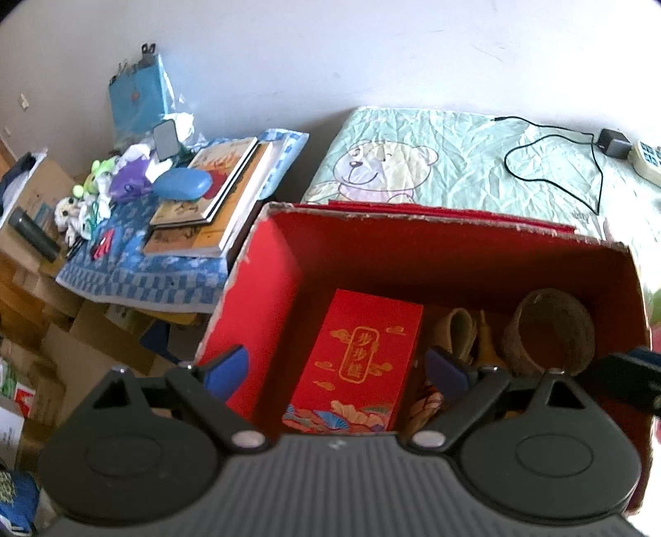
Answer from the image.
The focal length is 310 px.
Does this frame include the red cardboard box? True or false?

true

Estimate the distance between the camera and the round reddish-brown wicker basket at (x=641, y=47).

I don't see any round reddish-brown wicker basket in this image.

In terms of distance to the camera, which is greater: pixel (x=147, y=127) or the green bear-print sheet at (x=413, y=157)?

Looks like pixel (x=147, y=127).

